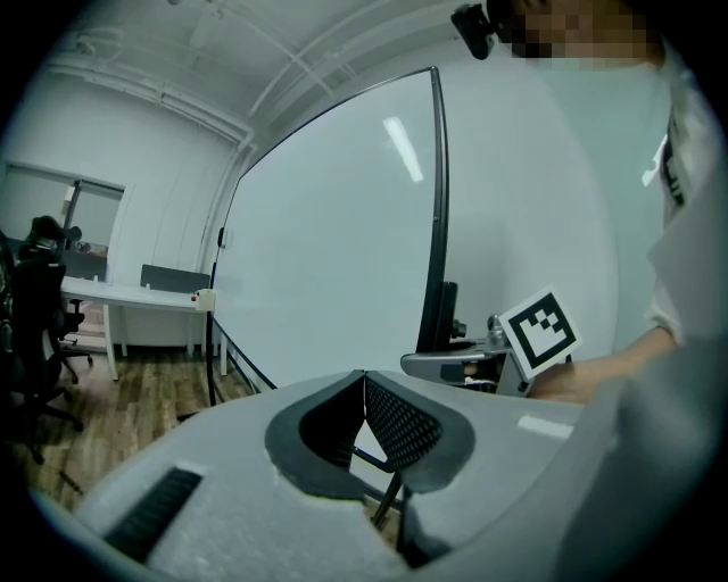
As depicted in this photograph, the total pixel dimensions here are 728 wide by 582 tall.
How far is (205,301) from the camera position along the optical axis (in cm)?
91.4

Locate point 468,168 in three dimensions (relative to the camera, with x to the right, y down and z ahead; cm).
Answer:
(43.4, -50.7, 57.1)

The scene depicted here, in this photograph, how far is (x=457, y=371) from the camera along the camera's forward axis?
0.549 ft

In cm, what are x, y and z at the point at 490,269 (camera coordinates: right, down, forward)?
(43.3, -6.5, 51.2)

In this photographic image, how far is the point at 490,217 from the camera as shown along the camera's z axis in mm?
520

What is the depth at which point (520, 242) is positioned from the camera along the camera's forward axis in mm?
460

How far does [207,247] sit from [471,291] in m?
2.63

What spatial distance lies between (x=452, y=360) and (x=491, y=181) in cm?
73.2

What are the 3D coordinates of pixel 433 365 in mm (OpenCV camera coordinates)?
(81, 90, 184)

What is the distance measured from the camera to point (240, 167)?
1.83 m

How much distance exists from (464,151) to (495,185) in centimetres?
23.1

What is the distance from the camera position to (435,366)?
0.600 feet

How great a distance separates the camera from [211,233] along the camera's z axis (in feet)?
5.49

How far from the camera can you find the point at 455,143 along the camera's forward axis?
603 millimetres

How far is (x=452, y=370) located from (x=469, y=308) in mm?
453

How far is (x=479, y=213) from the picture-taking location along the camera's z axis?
543 millimetres
